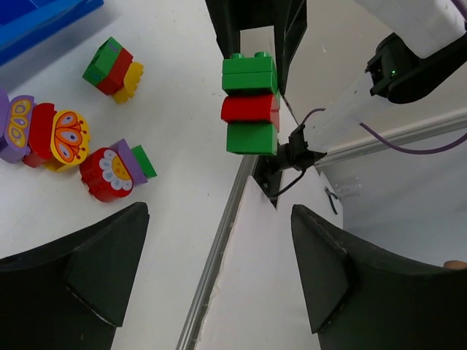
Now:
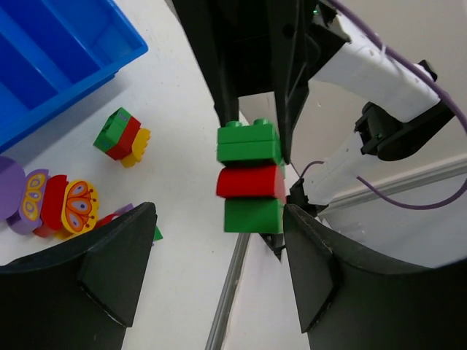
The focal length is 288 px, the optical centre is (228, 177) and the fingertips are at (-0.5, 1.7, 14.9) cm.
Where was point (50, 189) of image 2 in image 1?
[37, 117]
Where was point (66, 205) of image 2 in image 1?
[55, 135]
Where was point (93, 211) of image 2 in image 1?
[84, 143]
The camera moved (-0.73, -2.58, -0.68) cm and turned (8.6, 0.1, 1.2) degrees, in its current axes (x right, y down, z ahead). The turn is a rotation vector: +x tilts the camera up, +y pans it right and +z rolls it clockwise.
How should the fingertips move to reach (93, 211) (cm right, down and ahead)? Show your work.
In image 1: (84, 143)
Lens distortion: small
With the camera's turn undone = (84, 143) rotated by (-8.6, -0.1, -1.2) degrees = (84, 189)
Disparity in y = 189 − 211 = -22 px
Pixels from centre = 189 − 177 = 12 px
Depth = (focal length × move down − pixels from centre × move ahead) ÷ disparity = (288 × (-2.58) − 12 × (-0.68)) ÷ (-22) = (-743.04 − (-8.16)) ÷ (-22) = -734.88 ÷ (-22) = 33.4 cm
Right of the camera = (x − centre x) × depth ÷ focal length = (93 − 228) × 33.4 ÷ 288 = -15.7 cm
Down from the camera = (y − centre y) × depth ÷ focal length = (211 − 177) × 33.4 ÷ 288 = 3.9 cm
Offset = (right, down, depth) − fingertips = (-15.7, 3.9, 33.4) − (-0.5, 1.7, 14.9) = (-15.2, 2.2, 18.5) cm
Would the fingertips close on that exact spot? no
